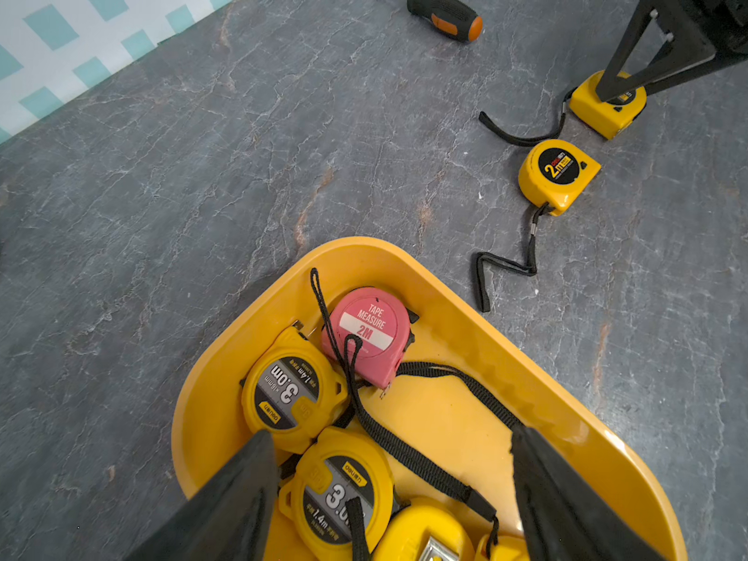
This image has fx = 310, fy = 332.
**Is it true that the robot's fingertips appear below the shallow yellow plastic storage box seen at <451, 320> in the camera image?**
Yes.

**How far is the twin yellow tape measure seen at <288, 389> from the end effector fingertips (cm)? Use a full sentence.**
Right now, the twin yellow tape measure seen at <288, 389> is 12.0 centimeters from the gripper tips.

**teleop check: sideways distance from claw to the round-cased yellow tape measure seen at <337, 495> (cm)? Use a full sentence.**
Taken left-right from the claw, the round-cased yellow tape measure seen at <337, 495> is located 2.9 centimeters left.

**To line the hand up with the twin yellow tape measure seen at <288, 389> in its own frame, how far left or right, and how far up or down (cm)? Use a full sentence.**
To line the gripper up with the twin yellow tape measure seen at <288, 389> in its own frame, it should move 6.3 centimeters left and 6.1 centimeters down.

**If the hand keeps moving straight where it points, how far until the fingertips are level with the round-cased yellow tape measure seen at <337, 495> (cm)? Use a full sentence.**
The axial distance from the jaws to the round-cased yellow tape measure seen at <337, 495> is 4.1 centimeters.

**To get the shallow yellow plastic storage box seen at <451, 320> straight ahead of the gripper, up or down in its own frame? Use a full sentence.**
In the end effector's frame, pointing straight at the shallow yellow plastic storage box seen at <451, 320> requires the gripper to move down.

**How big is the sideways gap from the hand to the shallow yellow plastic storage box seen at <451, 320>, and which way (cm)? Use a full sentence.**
Taken left-right from the claw, the shallow yellow plastic storage box seen at <451, 320> is located 3.9 centimeters right.

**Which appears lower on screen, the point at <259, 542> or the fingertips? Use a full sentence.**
The point at <259, 542> is lower in the frame.

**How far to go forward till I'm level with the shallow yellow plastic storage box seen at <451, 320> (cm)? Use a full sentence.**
The gripper's remaining advance to be level with the shallow yellow plastic storage box seen at <451, 320> is 10.1 centimeters.

